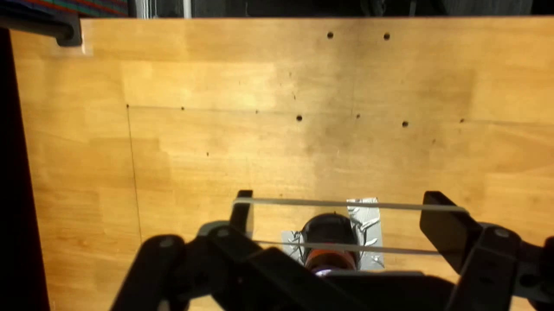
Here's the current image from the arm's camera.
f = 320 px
Query: camera to the bottle at pixel <330, 259> distance pls
Report lengths in centimetres.
Result: 42.8 centimeters.
Query: camera to the point at <63, 237> distance pls
Report lengths in centimetres.
Result: 64.0 centimeters.
Query: camera to the point at <262, 53> distance pls
Report lengths in centimetres.
Result: 48.5 centimeters.
Query: camera to the point at <245, 19> distance pls
Report lengths in centimetres.
Result: 47.9 centimeters.
Query: camera to the point at <90, 204> distance pls
Report lengths in centimetres.
Result: 61.2 centimeters.
Query: camera to the point at <462, 66> distance pls
Report lengths in centimetres.
Result: 43.6 centimeters.
Query: How far off is the point at <36, 243> from whoever took this picture? Report lengths in centimetres.
Result: 65.4 centimeters.
Query: Guess how far the point at <140, 190> is from the lens. Report lengths in centimetres.
Result: 58.5 centimeters.
